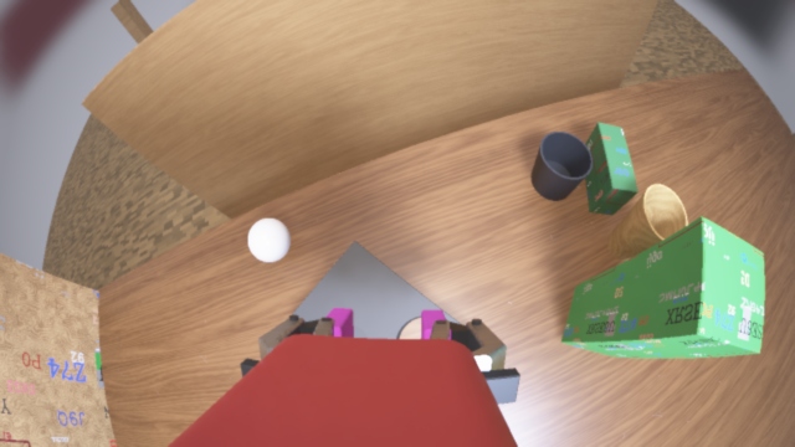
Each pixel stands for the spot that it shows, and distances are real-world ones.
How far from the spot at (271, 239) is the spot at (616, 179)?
29.1cm

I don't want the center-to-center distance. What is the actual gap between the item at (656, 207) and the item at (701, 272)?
2.8cm

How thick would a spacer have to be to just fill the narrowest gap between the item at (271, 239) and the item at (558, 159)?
22.5cm

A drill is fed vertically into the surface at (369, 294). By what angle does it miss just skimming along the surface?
90°

